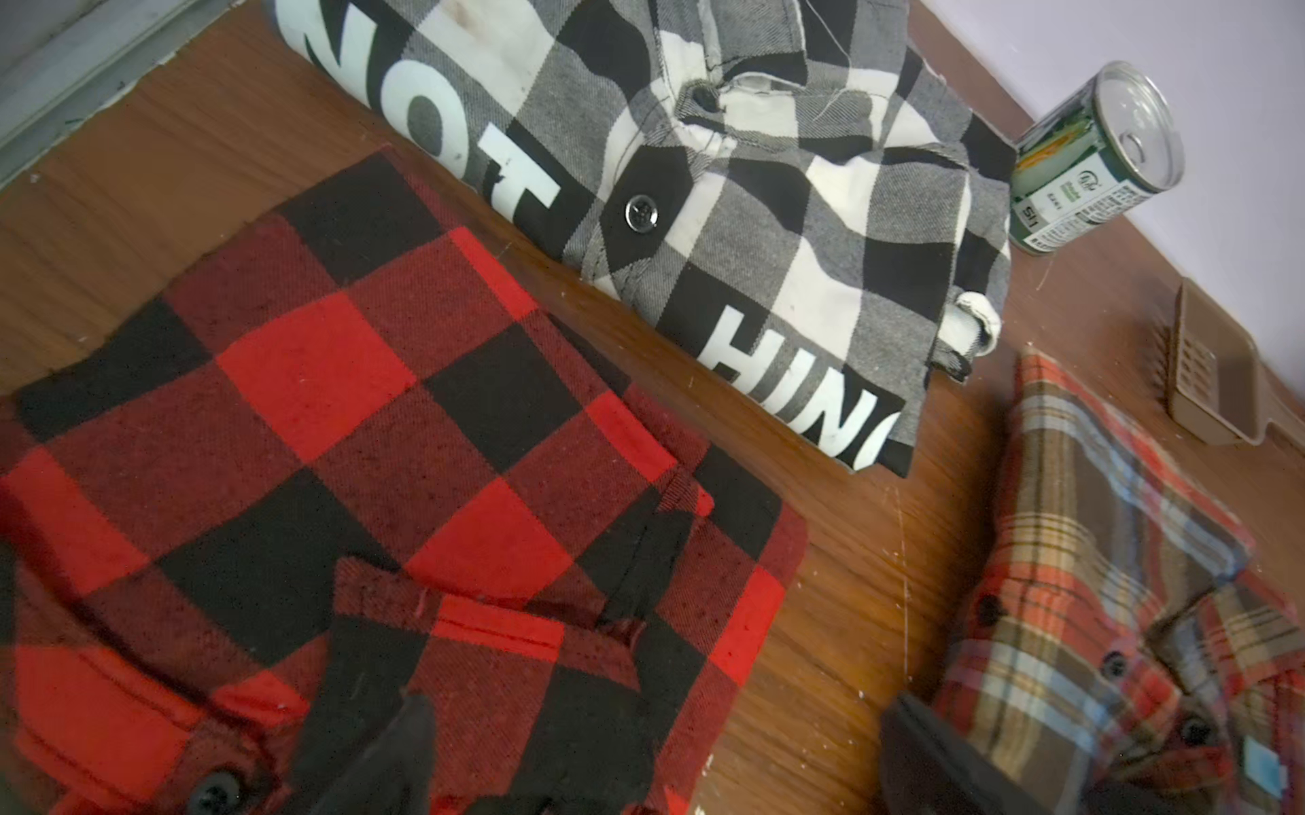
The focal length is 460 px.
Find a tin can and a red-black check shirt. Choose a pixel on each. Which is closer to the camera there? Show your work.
Tin can: at (1103, 151), depth ~ 23.6 cm
Red-black check shirt: at (346, 494), depth ~ 12.8 cm
Depths: 12.8 < 23.6
Closer to the camera: red-black check shirt
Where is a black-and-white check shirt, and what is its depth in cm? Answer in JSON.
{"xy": [736, 154], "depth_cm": 18.3}
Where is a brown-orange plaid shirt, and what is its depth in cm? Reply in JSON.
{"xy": [1125, 660], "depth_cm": 20.8}
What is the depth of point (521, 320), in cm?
15.6
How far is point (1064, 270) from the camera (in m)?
0.31
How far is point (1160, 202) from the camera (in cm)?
34.4
